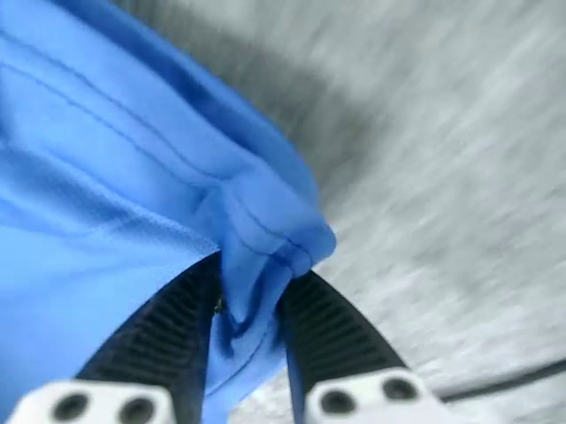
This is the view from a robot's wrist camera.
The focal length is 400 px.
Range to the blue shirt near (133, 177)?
Approx. 11.7 cm
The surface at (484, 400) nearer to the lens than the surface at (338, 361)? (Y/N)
N
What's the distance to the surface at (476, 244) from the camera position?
Approx. 12.7 cm
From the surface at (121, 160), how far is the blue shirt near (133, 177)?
Approx. 0.6 cm
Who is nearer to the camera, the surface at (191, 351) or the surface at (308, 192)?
The surface at (191, 351)
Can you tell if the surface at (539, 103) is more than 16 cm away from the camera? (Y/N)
N
